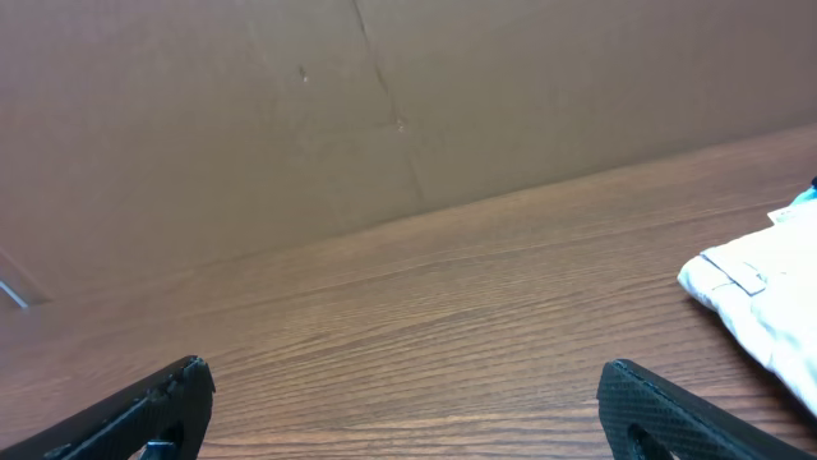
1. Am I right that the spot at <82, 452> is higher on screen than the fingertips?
No.
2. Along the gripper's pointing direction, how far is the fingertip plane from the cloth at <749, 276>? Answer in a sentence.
The forward distance from the fingertips along the tool axis to the cloth at <749, 276> is 17 centimetres.
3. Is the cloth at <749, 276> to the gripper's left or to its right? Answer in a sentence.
With the gripper as reference, the cloth at <749, 276> sits to the right.
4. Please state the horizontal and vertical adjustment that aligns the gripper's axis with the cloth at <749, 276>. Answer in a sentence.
The in-plane displacement from the gripper axis to the cloth at <749, 276> amounts to 23 centimetres to the right and 7 centimetres down.
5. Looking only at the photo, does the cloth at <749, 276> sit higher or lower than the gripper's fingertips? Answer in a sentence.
The cloth at <749, 276> is higher in the photo.
